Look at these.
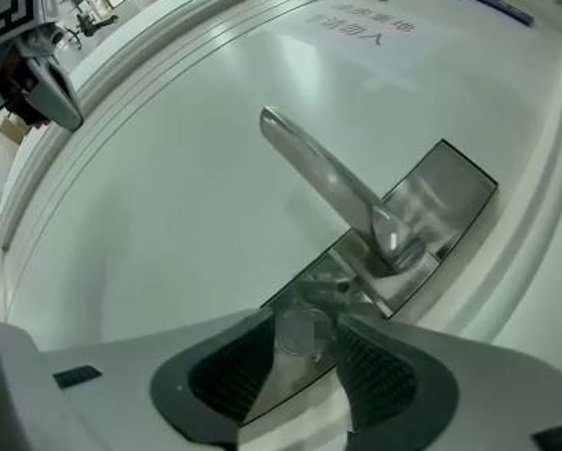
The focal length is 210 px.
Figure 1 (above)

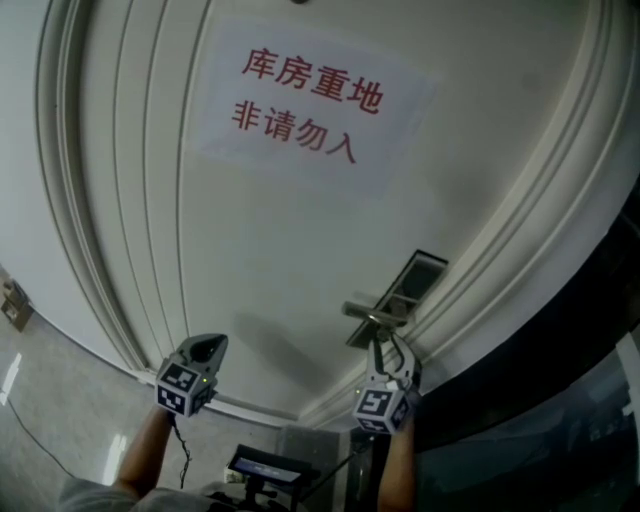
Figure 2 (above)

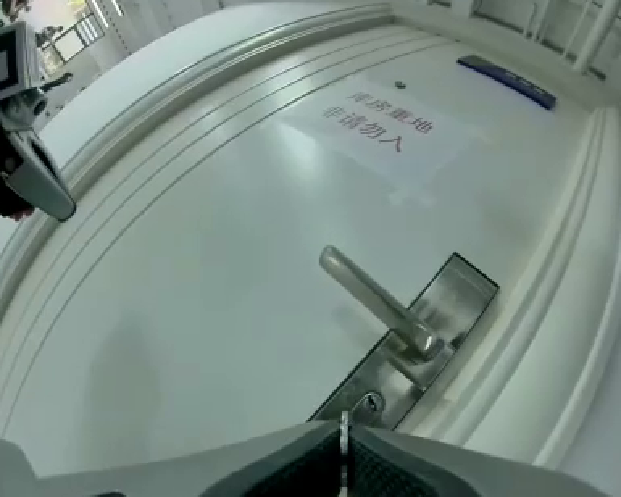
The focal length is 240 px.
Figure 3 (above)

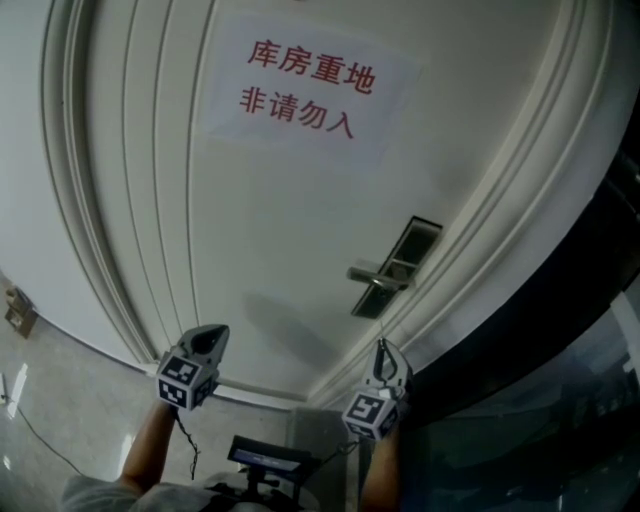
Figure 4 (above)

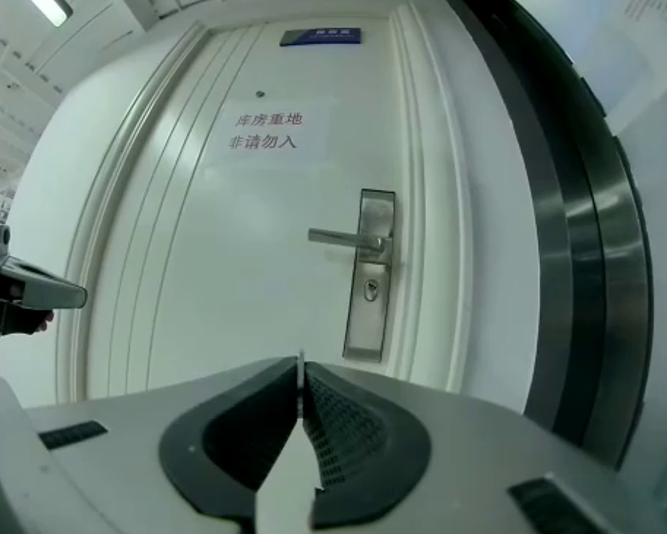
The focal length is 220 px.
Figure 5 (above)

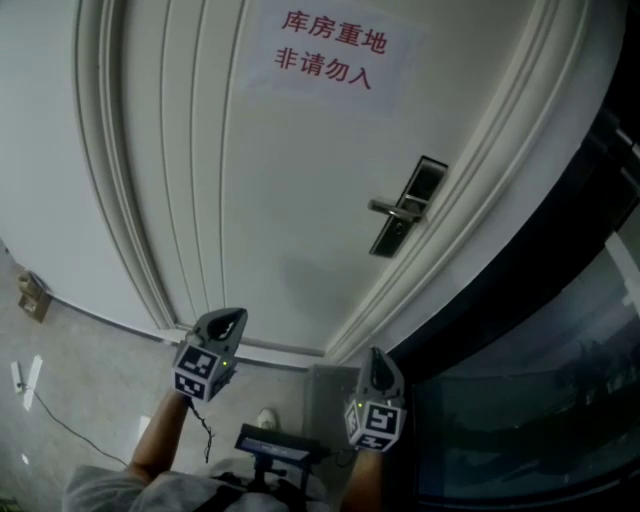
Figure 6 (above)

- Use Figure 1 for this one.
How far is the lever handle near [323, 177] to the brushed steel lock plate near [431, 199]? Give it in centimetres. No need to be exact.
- Around 11 cm, point to point.
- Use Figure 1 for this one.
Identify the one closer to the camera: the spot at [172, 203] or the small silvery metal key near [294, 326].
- The small silvery metal key near [294, 326] is the nearer one.
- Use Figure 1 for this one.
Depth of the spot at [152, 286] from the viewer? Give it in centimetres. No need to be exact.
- That's 20 cm.
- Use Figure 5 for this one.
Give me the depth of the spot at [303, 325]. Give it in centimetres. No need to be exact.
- Close to 41 cm.
